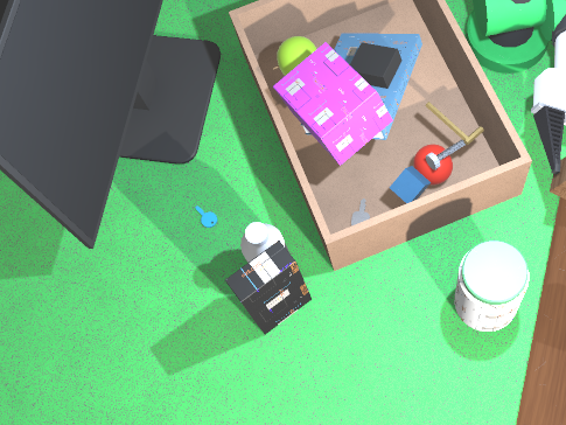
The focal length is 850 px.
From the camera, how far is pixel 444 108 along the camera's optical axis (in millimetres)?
1299

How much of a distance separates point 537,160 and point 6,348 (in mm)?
827

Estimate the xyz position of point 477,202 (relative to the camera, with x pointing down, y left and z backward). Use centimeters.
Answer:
(-1.4, -27.8, -119.5)

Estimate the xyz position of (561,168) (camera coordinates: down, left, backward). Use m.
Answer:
(-0.057, -0.364, -1.084)

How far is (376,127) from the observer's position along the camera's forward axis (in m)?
1.169

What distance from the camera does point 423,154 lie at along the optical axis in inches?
47.87

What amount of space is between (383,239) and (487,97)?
0.248 metres

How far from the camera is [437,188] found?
1.253 meters

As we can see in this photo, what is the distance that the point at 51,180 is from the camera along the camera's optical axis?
41.55 inches

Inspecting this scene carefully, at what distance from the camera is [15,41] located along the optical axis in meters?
0.935

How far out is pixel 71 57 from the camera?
1.065 m

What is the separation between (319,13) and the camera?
134.1cm

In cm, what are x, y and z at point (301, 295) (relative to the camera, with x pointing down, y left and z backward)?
(11.6, -2.6, -118.0)

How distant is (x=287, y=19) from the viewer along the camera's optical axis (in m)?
1.326
